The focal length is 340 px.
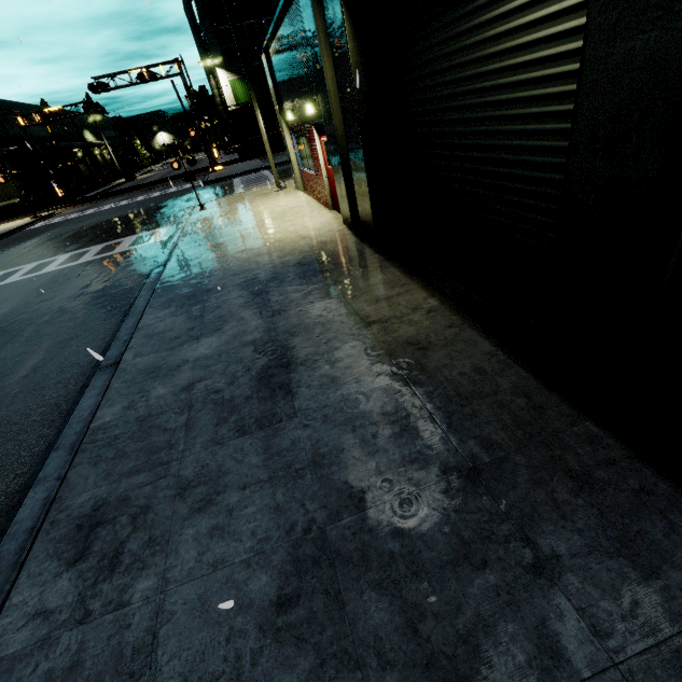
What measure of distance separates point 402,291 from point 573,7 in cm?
349

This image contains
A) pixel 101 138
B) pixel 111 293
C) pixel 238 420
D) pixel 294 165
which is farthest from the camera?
pixel 101 138

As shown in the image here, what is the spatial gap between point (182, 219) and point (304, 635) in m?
16.3

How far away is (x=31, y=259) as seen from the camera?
16227 millimetres

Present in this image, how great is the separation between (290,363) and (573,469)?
315 cm

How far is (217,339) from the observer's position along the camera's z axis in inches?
215

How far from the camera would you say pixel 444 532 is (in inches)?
96.1

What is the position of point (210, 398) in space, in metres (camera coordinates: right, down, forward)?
(-1.61, 0.70, 4.26)

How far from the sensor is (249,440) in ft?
11.6

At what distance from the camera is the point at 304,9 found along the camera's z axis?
22.3 ft

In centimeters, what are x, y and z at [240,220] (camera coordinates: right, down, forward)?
(-365, -441, 1256)

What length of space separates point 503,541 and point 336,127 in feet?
26.0

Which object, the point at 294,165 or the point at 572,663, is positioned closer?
the point at 572,663

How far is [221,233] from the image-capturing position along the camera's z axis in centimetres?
1148

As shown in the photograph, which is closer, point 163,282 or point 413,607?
point 413,607

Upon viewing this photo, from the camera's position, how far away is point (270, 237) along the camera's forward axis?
979 cm

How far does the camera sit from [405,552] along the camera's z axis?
239 cm

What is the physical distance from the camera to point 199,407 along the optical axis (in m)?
4.14

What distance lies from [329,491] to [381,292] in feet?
11.5

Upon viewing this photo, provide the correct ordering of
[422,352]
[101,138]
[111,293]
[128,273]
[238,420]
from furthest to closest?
[101,138], [128,273], [111,293], [422,352], [238,420]

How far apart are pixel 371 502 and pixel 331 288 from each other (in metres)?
4.12

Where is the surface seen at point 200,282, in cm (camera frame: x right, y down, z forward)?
(-318, -133, 783)

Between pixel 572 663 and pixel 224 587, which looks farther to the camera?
pixel 224 587
